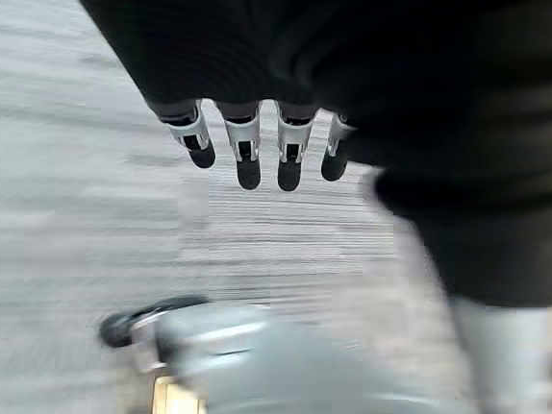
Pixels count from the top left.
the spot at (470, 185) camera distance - 0.06 m
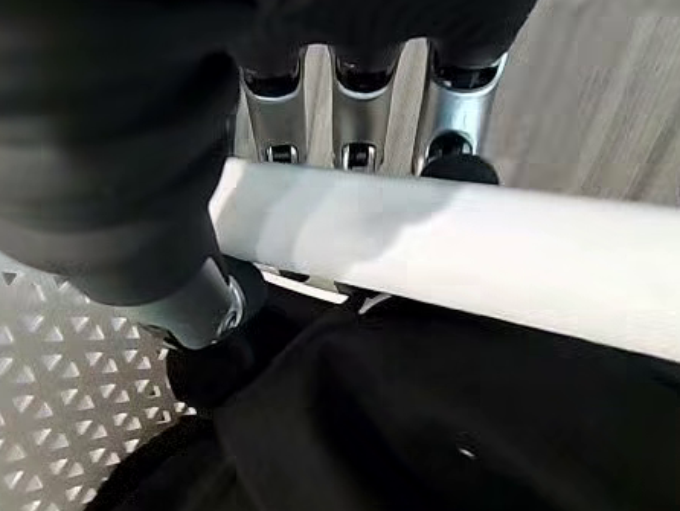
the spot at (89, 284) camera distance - 0.07 m
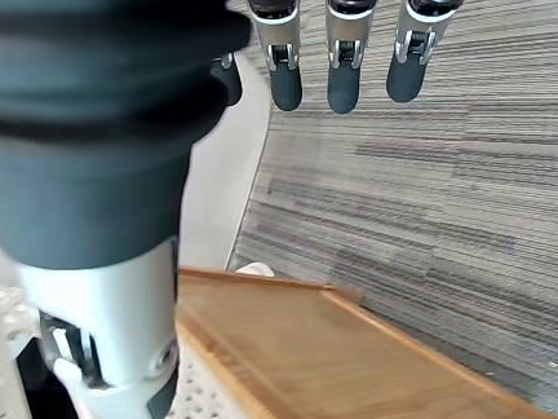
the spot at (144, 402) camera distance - 0.09 m
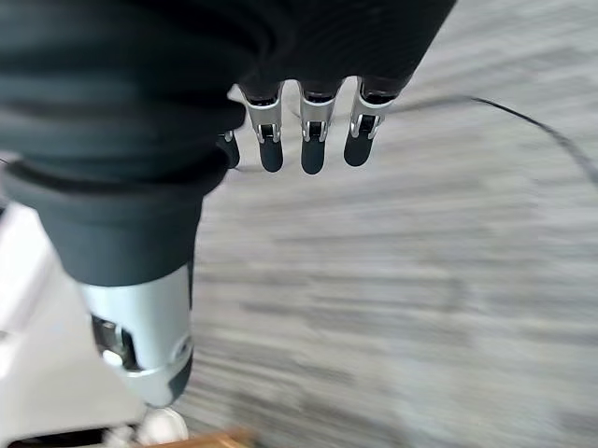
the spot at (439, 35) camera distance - 0.73 m
